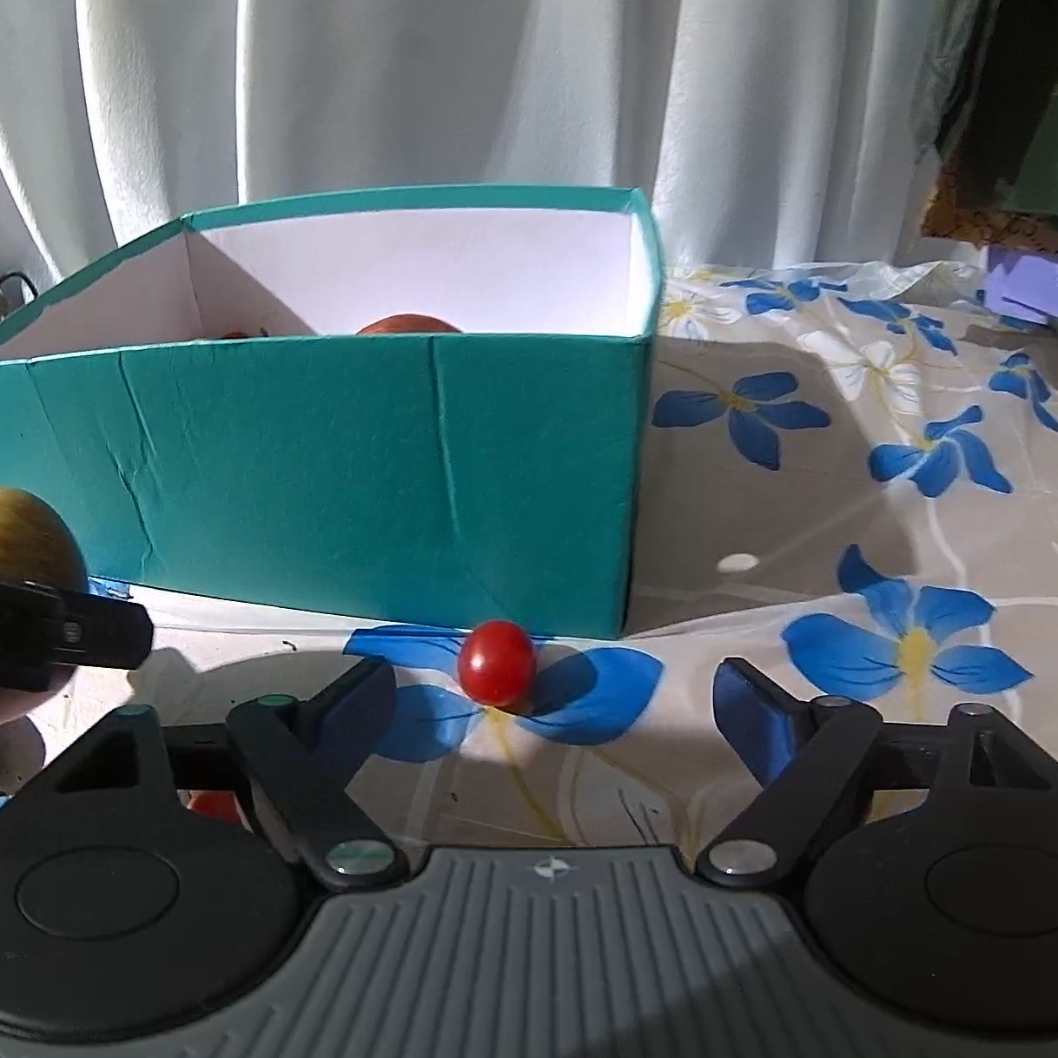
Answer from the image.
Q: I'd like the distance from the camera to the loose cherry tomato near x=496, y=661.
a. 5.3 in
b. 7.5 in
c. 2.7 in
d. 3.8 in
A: b
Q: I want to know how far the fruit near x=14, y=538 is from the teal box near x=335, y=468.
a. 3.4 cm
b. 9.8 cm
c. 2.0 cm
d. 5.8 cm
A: b
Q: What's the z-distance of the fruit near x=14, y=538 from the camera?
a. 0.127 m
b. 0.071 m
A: a
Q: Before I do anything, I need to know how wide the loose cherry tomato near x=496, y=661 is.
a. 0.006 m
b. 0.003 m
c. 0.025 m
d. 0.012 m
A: c
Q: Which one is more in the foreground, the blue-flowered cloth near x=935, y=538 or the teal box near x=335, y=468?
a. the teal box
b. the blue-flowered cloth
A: a
